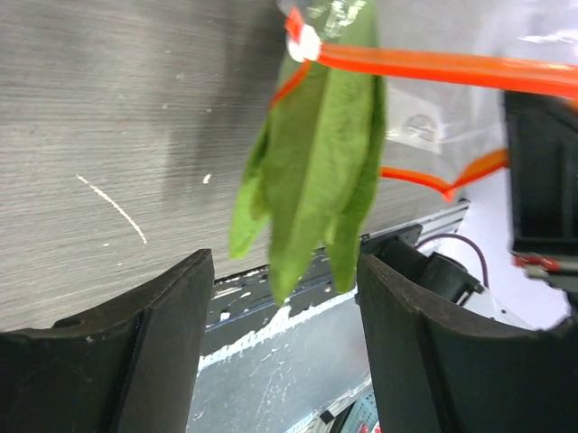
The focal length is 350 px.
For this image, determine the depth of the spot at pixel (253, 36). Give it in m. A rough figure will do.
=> The depth is 0.26 metres.
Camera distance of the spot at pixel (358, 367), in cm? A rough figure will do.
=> Estimated at 83 centimetres.
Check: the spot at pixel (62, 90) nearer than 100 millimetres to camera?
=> No
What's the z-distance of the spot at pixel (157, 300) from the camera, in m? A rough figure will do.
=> Roughly 0.09 metres.
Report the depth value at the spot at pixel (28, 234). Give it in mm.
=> Its depth is about 228 millimetres.
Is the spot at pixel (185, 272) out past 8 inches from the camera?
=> No
